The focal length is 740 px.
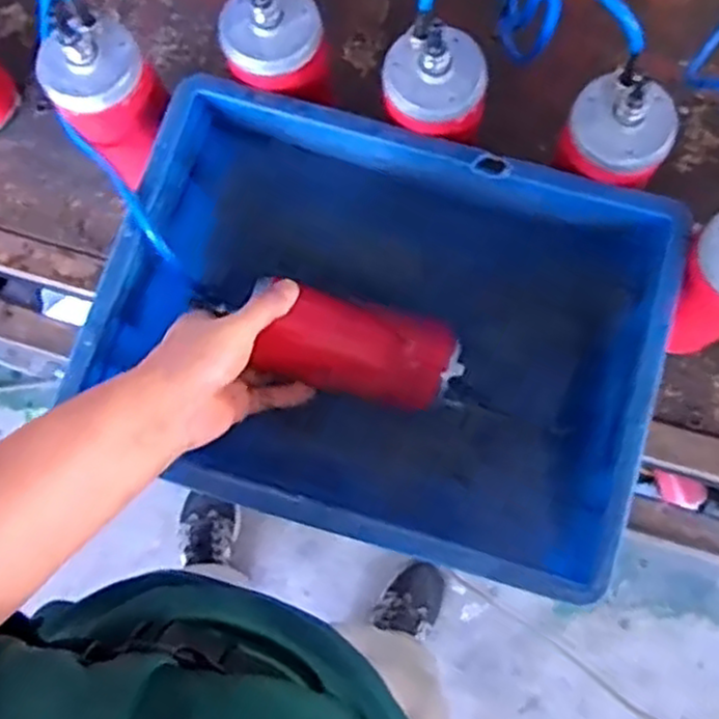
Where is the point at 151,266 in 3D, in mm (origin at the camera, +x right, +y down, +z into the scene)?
(-154, -71, 569)

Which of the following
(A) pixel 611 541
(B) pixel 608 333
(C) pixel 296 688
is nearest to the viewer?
(C) pixel 296 688

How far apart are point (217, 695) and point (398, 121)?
1.333 feet

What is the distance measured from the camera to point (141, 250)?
55.9 centimetres

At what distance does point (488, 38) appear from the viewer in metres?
0.695

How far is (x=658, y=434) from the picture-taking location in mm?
639

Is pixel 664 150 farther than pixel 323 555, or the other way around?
pixel 323 555

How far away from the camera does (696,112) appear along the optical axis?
688 mm

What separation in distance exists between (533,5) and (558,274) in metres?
0.206

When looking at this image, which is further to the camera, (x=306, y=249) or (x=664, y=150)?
(x=306, y=249)

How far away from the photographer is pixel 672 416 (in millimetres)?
645

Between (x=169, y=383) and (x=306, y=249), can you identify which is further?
(x=306, y=249)

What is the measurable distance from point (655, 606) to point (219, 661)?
1111mm

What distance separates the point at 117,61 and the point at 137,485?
30.7cm

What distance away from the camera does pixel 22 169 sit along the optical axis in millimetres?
733

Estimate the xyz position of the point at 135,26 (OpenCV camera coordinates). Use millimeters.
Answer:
(-222, -337, 760)

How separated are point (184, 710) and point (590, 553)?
27.4cm

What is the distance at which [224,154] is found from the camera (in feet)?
1.998

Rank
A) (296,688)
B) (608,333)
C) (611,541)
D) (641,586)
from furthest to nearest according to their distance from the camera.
(641,586) > (608,333) > (611,541) > (296,688)

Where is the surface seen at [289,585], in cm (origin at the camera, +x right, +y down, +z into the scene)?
(-12.3, 42.1, 139.1)

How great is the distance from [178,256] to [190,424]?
0.168 m

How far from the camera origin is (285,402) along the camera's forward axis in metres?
0.590

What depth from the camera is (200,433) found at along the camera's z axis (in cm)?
50.9
